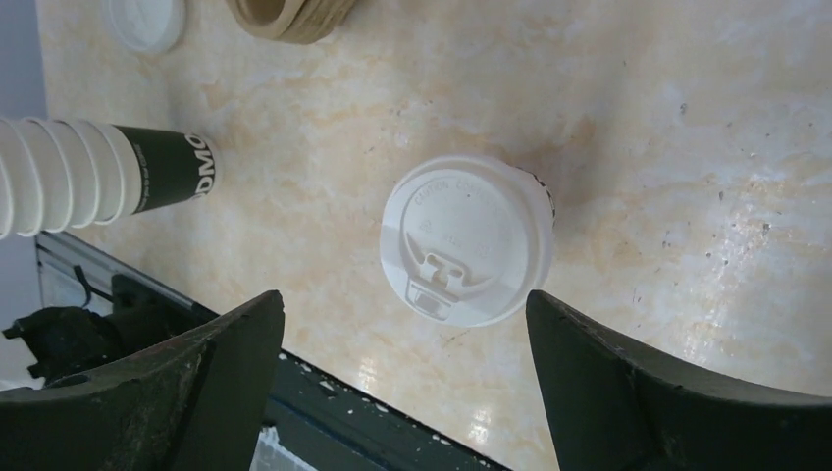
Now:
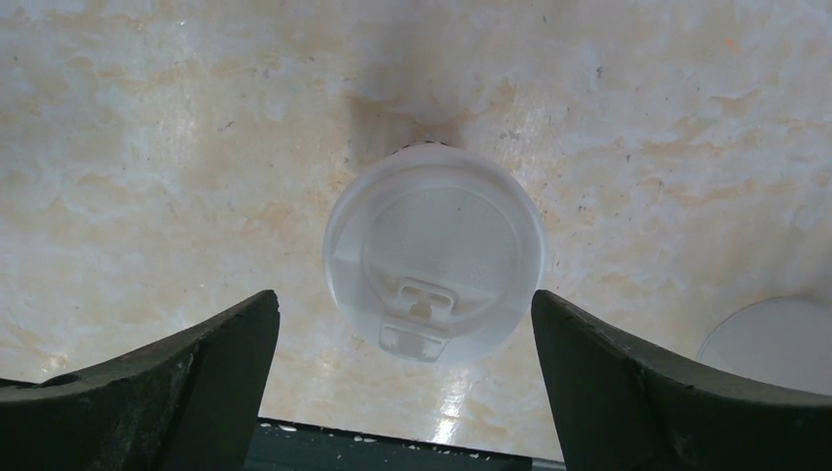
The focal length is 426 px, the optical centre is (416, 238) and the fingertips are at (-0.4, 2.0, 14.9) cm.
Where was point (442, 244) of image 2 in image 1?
[457, 224]
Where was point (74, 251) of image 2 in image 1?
[270, 232]
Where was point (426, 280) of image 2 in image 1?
[445, 252]
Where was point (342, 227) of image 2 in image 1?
[390, 201]
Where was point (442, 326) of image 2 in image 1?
[455, 293]
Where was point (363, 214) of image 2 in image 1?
[403, 193]
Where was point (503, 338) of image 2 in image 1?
[499, 312]
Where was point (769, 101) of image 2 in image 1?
out of view
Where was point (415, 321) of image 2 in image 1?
[435, 285]
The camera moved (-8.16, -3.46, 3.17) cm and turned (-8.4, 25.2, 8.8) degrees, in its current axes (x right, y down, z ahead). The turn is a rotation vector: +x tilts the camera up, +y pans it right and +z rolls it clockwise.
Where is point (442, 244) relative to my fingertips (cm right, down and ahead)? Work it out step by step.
Same point in image 1: (457, 224)
Lens distortion: small
Without the rotation = (457, 224) rotated by (8.4, -25.2, -8.8) degrees = (255, 166)
Parallax in x = 255 - 442 = -187 px
Pixels from centre = 255 - 416 = -161 px
Depth = (focal length * move right - pixels from centre * move ahead) / parallax = (426 * (-8.16) - (-161) * 3.17) / (-187) = (-3476.16 - (-510.37)) / (-187) = -2965.79 / (-187) = 15.9 cm
Right of the camera = (x - centre x) * depth / focal length = (442 - 416) * 15.9 / 426 = 1.0 cm
Down from the camera = (y - centre y) * depth / focal length = (244 - 238) * 15.9 / 426 = 0.2 cm
From the fingertips = (right, down, depth) - fingertips = (1.0, 0.2, 15.9) - (-0.4, 2.0, 14.9) = (1.4, -1.8, 1.0) cm
Between the fingers? no
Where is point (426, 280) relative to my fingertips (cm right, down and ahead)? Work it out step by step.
Same point in image 1: (445, 252)
Lens distortion: small
Without the rotation = (445, 252) rotated by (8.4, -25.2, -8.8) degrees = (247, 198)
Parallax in x = 247 - 426 = -179 px
Pixels from centre = 247 - 416 = -169 px
Depth = (focal length * move right - pixels from centre * move ahead) / parallax = (426 * (-8.16) - (-169) * 3.17) / (-179) = (-3476.16 - (-535.73)) / (-179) = -2940.43 / (-179) = 16.4 cm
Right of the camera = (x - centre x) * depth / focal length = (426 - 416) * 16.4 / 426 = 0.4 cm
Down from the camera = (y - centre y) * depth / focal length = (280 - 238) * 16.4 / 426 = 1.6 cm
From the fingertips = (right, down, depth) - fingertips = (0.4, 1.6, 16.4) - (-0.4, 2.0, 14.9) = (0.8, -0.4, 1.5) cm
Between the fingers? maybe
